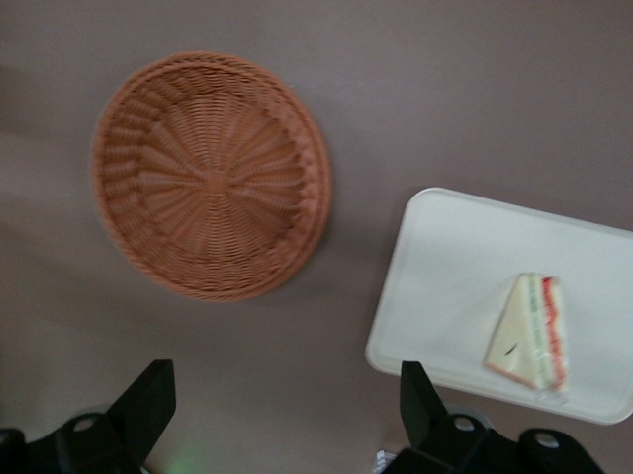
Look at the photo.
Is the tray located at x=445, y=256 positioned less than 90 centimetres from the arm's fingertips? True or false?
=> true
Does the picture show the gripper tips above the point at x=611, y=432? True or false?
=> true
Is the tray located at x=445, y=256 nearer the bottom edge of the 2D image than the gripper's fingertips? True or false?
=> false
